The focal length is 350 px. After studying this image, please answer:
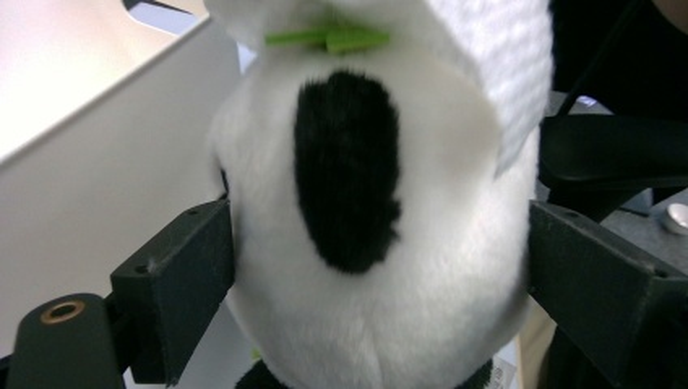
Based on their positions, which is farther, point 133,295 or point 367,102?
point 367,102

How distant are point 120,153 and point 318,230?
158 mm

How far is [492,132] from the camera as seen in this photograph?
0.094 metres

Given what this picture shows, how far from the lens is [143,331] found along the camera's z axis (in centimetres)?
6.5

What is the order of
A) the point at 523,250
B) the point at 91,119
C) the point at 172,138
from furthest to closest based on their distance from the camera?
the point at 172,138 → the point at 91,119 → the point at 523,250

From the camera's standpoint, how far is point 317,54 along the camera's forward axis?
98 mm

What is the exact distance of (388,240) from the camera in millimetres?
80

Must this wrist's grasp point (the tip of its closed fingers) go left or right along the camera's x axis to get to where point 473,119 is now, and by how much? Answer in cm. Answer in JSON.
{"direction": "right", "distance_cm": 2.5}

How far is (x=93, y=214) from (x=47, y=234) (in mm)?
24

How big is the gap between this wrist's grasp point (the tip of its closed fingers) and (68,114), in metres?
0.139

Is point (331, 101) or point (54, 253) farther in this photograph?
point (54, 253)

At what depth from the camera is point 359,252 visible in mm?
80

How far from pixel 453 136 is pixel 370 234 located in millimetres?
37

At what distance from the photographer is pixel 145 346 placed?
6.6cm

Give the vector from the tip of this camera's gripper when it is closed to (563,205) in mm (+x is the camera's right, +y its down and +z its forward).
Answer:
(260, 5, 316)

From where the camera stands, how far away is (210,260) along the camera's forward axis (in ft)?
0.275

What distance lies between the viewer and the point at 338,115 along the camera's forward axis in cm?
9.3

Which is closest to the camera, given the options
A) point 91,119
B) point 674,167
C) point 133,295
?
point 133,295

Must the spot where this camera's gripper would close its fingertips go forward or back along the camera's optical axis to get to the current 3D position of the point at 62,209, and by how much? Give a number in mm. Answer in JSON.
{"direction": "forward", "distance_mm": 56}

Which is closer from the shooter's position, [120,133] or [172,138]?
[120,133]

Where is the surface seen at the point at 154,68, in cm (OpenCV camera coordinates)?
(-10.0, -6.7, 18.5)

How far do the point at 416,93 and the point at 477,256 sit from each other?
0.146 feet

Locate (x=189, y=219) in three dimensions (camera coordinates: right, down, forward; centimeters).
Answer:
(-3.7, 0.6, 8.3)

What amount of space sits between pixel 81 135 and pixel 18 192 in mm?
34

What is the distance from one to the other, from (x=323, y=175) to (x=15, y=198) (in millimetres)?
147

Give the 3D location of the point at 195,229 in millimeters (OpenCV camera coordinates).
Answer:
(-33, 8, 78)

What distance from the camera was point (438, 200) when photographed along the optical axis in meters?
0.094
